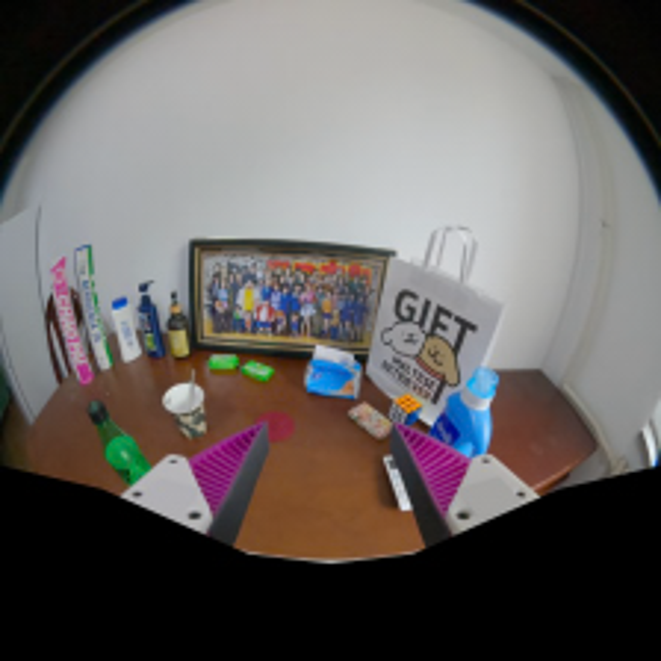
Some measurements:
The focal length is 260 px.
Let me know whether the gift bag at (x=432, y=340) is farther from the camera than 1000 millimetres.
No
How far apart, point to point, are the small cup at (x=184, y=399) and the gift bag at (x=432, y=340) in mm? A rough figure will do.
571 millimetres
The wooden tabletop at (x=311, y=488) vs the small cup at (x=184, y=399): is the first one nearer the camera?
Yes
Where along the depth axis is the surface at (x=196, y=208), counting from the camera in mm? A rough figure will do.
The depth is 660 millimetres.
